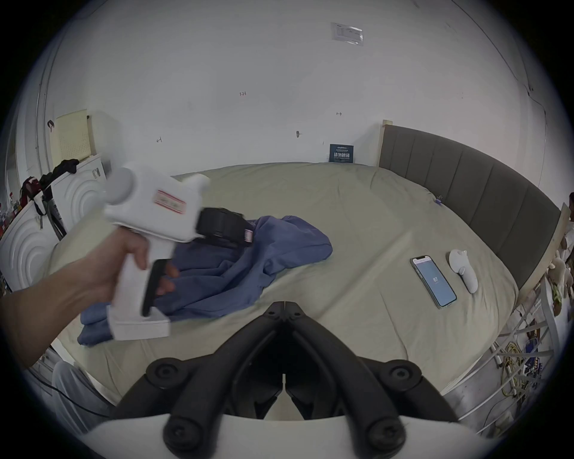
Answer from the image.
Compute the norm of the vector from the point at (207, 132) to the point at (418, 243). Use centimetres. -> 121 cm
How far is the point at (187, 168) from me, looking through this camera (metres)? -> 1.01 m
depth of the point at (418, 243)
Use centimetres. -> 37 cm
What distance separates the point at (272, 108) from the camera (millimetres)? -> 868 mm
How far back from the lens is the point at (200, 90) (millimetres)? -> 732 mm
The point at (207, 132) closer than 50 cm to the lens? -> nope
